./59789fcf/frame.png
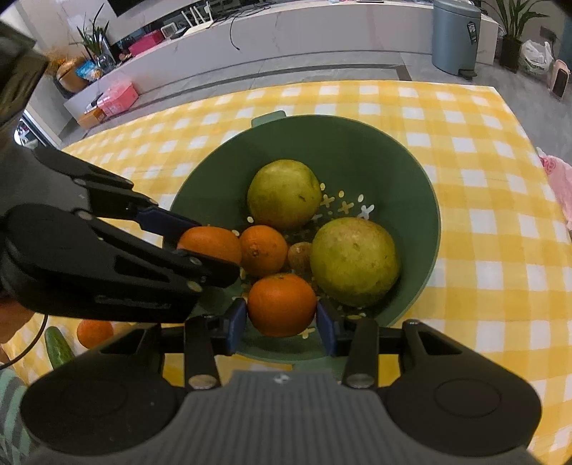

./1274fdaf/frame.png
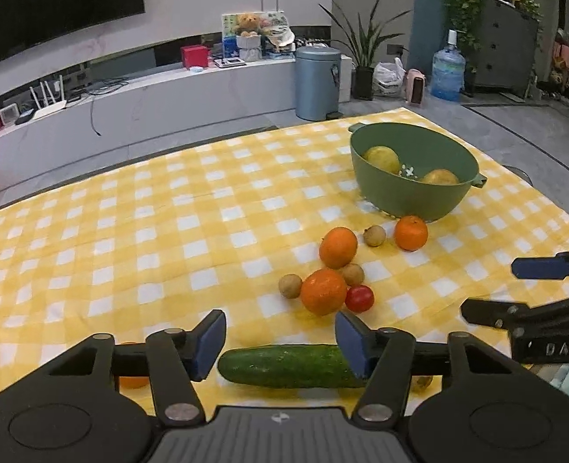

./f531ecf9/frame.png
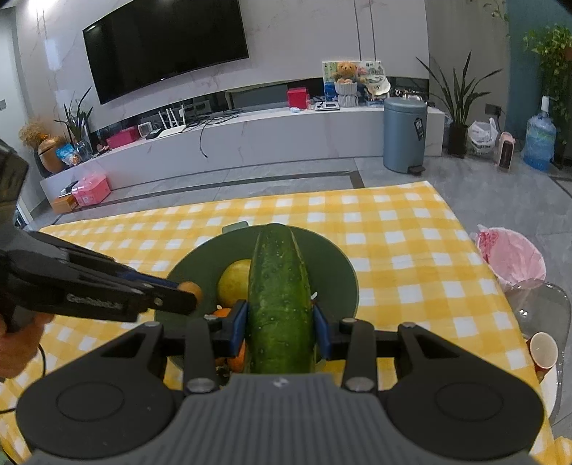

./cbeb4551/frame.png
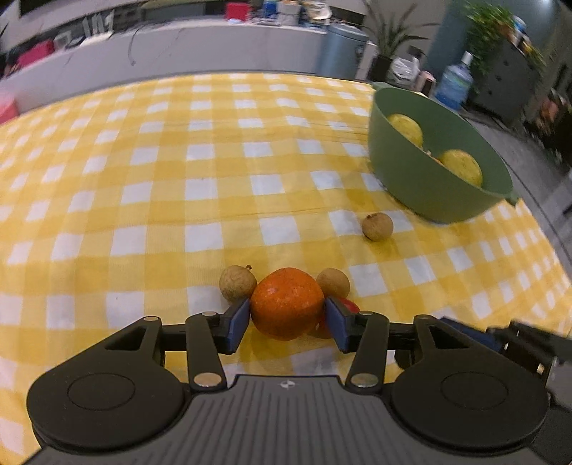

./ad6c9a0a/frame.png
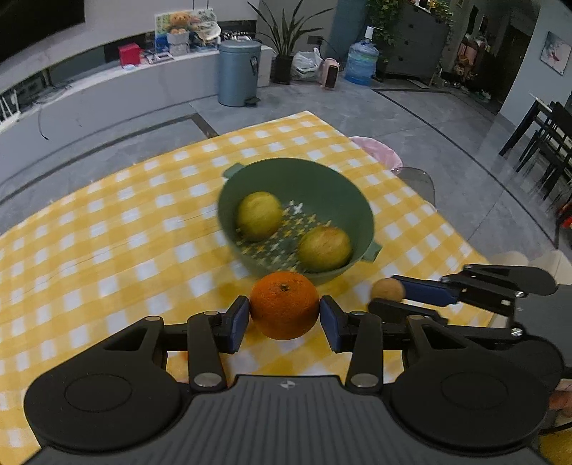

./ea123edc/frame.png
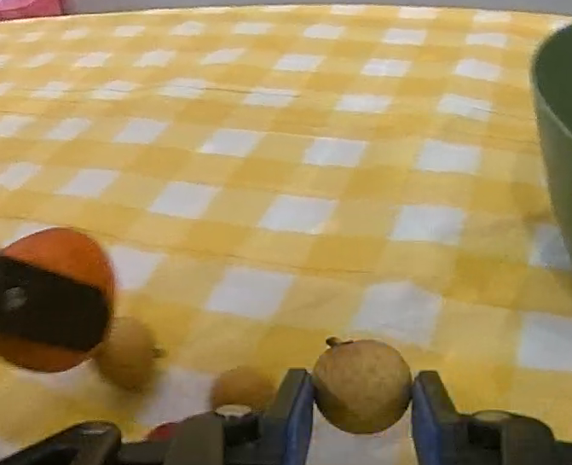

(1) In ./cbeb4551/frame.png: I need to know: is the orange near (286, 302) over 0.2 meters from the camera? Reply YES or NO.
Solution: NO
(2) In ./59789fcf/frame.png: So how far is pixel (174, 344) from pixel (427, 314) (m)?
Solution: Best guess: 0.186 meters.
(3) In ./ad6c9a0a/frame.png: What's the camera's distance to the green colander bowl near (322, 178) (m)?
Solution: I'd say 0.382 meters.
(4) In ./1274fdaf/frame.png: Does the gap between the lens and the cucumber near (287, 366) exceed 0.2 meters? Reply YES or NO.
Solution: YES
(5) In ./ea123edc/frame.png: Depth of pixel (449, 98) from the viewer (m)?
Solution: Around 0.367 meters.
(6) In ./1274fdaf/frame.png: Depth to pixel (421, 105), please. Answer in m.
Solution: It's roughly 2.045 meters from the lens.
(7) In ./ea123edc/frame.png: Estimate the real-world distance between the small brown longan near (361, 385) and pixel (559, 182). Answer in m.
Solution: Approximately 0.116 meters.
